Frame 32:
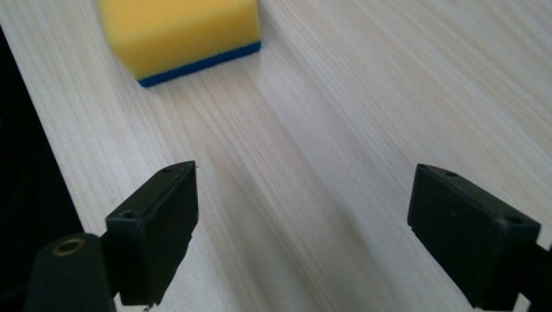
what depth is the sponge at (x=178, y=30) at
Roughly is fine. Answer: About 126 mm.
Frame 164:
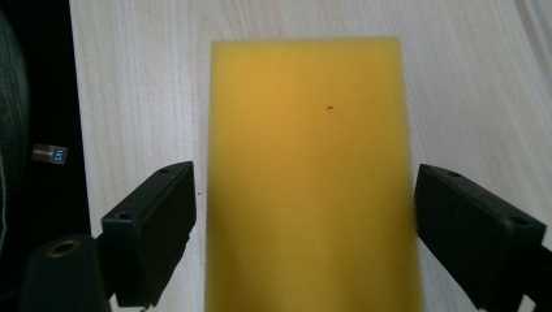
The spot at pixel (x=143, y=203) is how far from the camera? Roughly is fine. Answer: About 69 mm.
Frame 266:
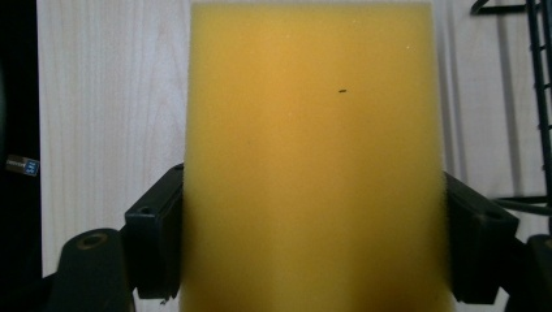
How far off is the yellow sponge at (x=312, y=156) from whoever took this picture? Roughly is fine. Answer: About 63 mm.
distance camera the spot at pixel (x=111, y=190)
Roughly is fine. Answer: About 153 mm.
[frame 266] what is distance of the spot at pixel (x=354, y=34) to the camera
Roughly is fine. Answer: About 66 mm.
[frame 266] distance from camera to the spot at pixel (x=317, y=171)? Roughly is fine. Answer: About 63 mm.
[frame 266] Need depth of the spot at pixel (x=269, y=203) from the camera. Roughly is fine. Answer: About 62 mm.
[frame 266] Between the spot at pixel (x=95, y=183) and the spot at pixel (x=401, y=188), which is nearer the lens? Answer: The spot at pixel (x=401, y=188).
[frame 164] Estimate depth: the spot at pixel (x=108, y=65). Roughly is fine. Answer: About 142 mm.
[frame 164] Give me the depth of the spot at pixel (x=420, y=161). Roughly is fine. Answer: About 129 mm.
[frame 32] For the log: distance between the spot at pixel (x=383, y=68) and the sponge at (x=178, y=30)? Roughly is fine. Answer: About 106 mm.
